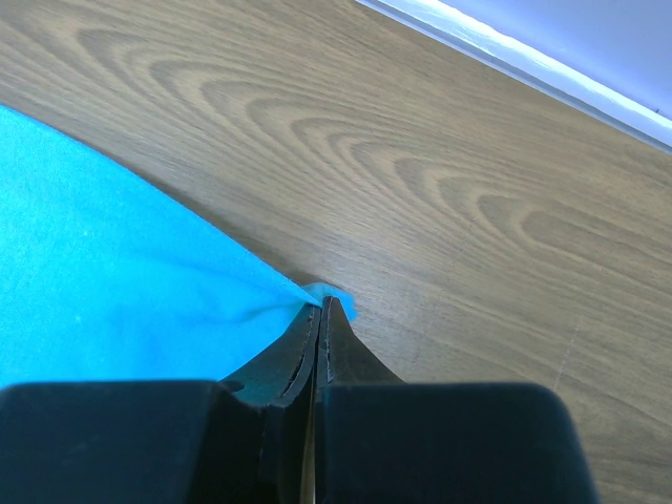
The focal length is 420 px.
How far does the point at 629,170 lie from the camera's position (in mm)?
200

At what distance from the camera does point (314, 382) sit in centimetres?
7.9

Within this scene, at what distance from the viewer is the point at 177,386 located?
0.112 feet

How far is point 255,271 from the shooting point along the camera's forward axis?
158 millimetres

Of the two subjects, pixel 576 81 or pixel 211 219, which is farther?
pixel 576 81

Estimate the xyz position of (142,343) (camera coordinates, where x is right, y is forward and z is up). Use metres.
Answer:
(-0.073, 0.155, -0.033)

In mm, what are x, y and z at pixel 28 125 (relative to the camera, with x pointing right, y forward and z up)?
(-116, 154, 49)

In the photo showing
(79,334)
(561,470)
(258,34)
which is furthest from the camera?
(258,34)

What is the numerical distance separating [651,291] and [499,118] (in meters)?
0.11

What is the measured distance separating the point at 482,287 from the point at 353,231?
0.06m

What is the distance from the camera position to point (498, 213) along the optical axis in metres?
0.19

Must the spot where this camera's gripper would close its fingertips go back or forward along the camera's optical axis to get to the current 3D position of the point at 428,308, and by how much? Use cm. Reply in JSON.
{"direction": "forward", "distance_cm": 3.4}

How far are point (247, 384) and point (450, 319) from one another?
12.8cm

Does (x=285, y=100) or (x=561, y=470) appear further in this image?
(x=285, y=100)

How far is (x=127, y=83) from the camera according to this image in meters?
0.17

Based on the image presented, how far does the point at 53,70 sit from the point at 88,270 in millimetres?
82

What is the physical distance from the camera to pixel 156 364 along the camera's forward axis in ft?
0.51

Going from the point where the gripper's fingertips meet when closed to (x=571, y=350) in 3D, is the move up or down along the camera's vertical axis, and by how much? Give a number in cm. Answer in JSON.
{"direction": "down", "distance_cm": 2.5}

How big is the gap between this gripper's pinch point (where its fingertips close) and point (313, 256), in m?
0.03

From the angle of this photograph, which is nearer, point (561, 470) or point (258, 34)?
point (561, 470)

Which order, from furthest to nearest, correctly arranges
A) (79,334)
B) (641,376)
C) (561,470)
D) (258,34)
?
(641,376) > (258,34) > (79,334) > (561,470)

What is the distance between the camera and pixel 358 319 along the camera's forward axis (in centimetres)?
17.8

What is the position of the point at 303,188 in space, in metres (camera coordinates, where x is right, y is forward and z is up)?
(-0.014, 0.176, 0.028)

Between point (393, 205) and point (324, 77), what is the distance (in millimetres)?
63

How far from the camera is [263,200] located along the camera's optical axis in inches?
6.84

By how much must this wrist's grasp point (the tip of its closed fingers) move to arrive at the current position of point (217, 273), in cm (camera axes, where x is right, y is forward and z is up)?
(-4.0, 0.8, 1.2)

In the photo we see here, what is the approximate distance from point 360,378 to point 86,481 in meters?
0.06
